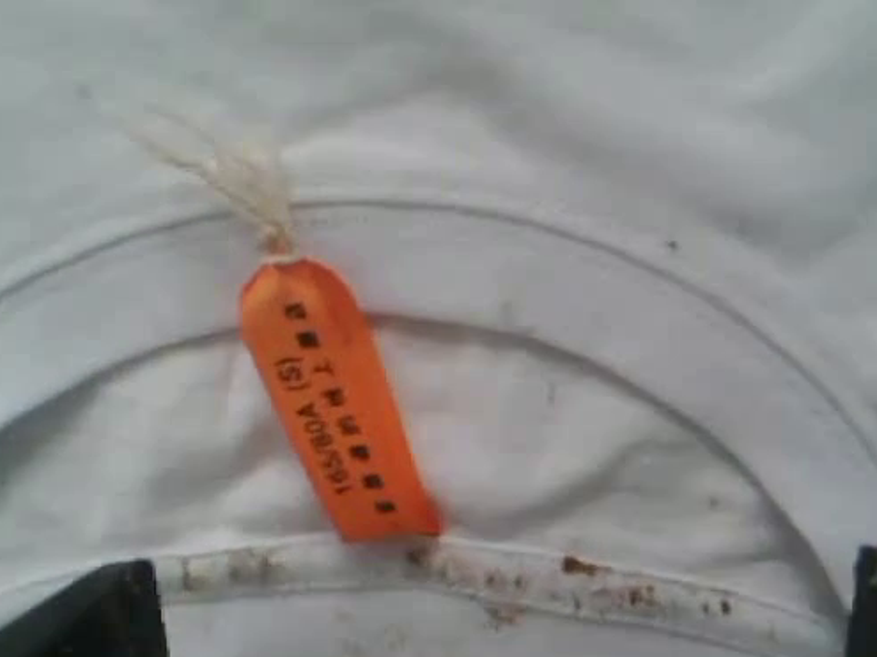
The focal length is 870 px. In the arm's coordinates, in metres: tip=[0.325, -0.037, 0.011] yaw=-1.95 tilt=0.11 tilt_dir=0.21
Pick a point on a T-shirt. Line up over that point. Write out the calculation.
T-shirt: pixel (700, 270)
Spot straight below the gripper: (515, 524)
Offset right in the image ≈ 0.028 m
Offset up in the image ≈ 0.043 m
Image right, in the arm's axes = (cos(yaw), sin(yaw)) = (cos(-1.95), sin(-1.95)) = (-0.370, -0.929)
Image up, in the arm's axes = (-sin(yaw), cos(yaw)) = (0.929, -0.370)
Move = offset right × image right + offset up × image up = 0.028 × (-0.370, -0.929) + 0.043 × (0.929, -0.370) = (0.030, -0.042) m
Goal = tip + move = (0.325, -0.037) + (0.030, -0.042) = (0.355, -0.079) m
Length of the move = √(0.030² + (-0.042)²) = 0.052 m
Lined up to begin with (within 0.02 m)? 0.052 ≥ 0.02, so no
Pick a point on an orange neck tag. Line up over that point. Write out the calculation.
Orange neck tag: pixel (307, 332)
Spot straight below the gripper: (515, 524)
Offset right in the image ≈ -0.033 m
Offset up in the image ≈ 0.034 m
Image right, in the arm's axes = (cos(yaw), sin(yaw)) = (cos(-1.95), sin(-1.95)) = (-0.370, -0.929)
Image up, in the arm's axes = (-sin(yaw), cos(yaw)) = (0.929, -0.370)
Move = offset right × image right + offset up × image up = -0.033 × (-0.370, -0.929) + 0.034 × (0.929, -0.370) = (0.044, 0.018) m
Goal = tip + move = (0.325, -0.037) + (0.044, 0.018) = (0.369, -0.019) m
Length of the move = √(0.044² + 0.018²) = 0.048 m
Lined up to begin with (within 0.02 m)? 0.048 ≥ 0.02, so no
